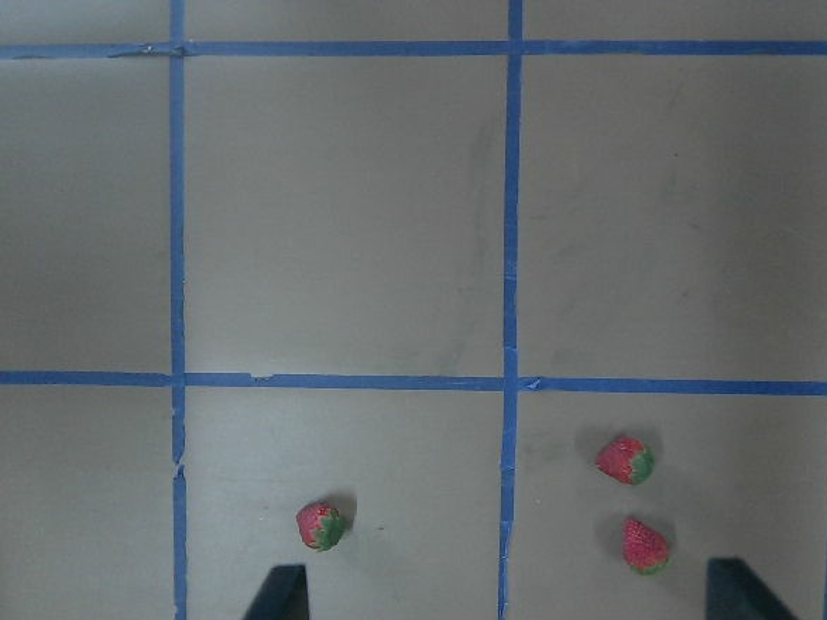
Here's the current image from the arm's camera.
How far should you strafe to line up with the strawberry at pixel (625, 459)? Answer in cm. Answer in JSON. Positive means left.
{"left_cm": -10.3}

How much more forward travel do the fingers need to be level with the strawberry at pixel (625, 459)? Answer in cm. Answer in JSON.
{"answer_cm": 28.7}

